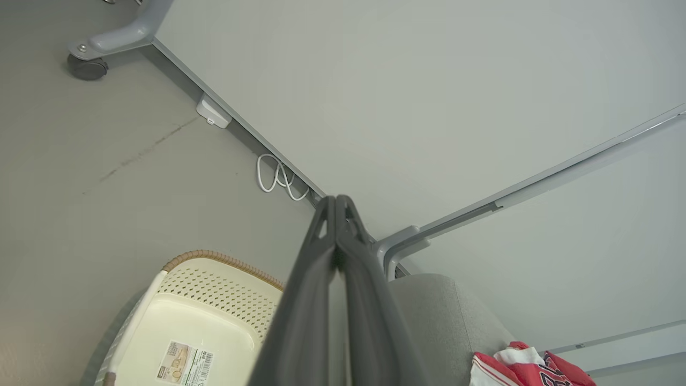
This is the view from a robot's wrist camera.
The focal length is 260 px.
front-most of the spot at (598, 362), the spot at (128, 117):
the spot at (128, 117)
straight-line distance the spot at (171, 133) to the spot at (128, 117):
9 centimetres
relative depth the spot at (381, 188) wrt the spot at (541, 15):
31 centimetres
